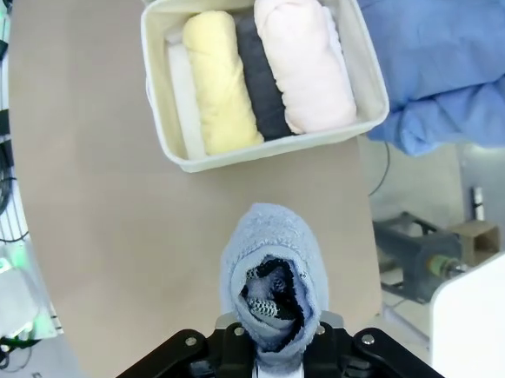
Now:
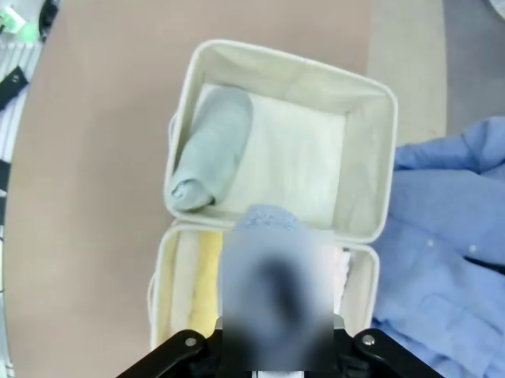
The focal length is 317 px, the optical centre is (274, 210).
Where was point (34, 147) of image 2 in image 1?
[24, 56]
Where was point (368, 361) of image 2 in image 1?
on the gripper
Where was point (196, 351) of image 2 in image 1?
on the gripper
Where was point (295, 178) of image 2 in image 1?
out of view
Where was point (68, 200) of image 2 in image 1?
[62, 77]
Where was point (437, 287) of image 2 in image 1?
[425, 11]
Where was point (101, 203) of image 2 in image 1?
[92, 65]
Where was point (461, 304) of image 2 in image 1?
[452, 8]
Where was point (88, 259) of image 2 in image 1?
[91, 117]
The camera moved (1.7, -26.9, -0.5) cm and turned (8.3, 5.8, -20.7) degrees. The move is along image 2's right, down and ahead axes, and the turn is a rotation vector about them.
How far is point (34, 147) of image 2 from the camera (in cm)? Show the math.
Match in image 1: (24, 56)
Lens distortion: too large to triangulate
Estimated depth ≈ 40.3 cm
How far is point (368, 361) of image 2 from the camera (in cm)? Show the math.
Match in image 1: it moves with the camera, so can't triangulate
Estimated depth ≈ 9.0 cm
